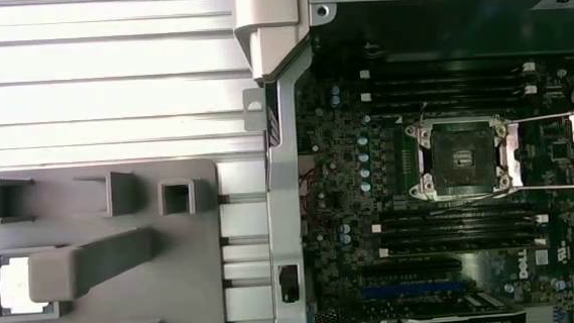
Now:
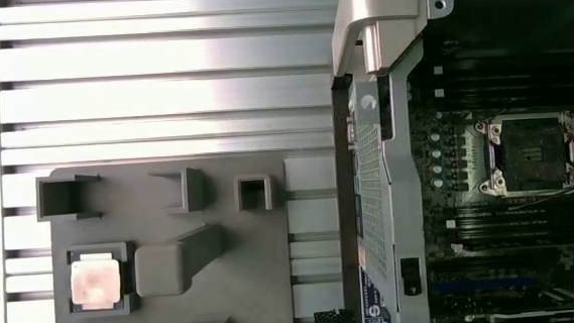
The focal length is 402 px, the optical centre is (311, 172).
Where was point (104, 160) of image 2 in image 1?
[38, 164]
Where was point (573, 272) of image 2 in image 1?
[503, 276]
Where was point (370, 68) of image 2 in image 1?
[255, 75]
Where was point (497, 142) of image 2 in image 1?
[427, 146]
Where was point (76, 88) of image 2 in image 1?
[10, 92]
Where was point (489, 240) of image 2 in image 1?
[416, 245]
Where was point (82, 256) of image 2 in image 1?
[11, 260]
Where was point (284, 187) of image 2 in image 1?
[217, 191]
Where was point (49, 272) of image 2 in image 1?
out of view
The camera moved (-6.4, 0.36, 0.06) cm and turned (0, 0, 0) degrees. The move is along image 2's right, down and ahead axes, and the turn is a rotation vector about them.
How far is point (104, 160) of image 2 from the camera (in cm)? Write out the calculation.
Match in image 1: (38, 164)
Lens distortion: small
Without the rotation = (38, 164) rotated by (0, 0, 0) degrees = (38, 164)
Shift in x = 38 - 104 = -66 px
Pixels from centre = 38 - 311 = -273 px
Depth = (focal length * move right - pixels from centre * move ahead) / shift = (402 * (-6.4) - (-273) * 0.06) / (-66) = (-2572.8 - (-16.38)) / (-66) = -2556.42 / (-66) = 38.7 cm
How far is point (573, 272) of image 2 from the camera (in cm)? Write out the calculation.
Match in image 1: (503, 276)
Lens distortion: small
Without the rotation = (503, 276) rotated by (0, 0, 0) degrees = (503, 276)
Shift in x = 503 - 573 = -70 px
Pixels from centre = 503 - 311 = 192 px
Depth = (focal length * move right - pixels from centre * move ahead) / shift = (402 * (-6.4) - 192 * 0.06) / (-70) = (-2572.8 - 11.52) / (-70) = -2584.32 / (-70) = 36.9 cm
